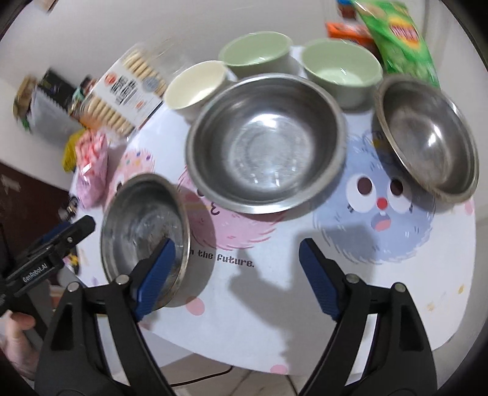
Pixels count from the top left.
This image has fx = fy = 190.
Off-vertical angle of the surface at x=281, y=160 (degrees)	89°
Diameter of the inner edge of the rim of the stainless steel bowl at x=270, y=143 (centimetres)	17 cm
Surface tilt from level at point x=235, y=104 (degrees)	57°
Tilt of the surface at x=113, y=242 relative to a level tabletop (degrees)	61°
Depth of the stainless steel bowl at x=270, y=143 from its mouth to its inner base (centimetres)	5 cm
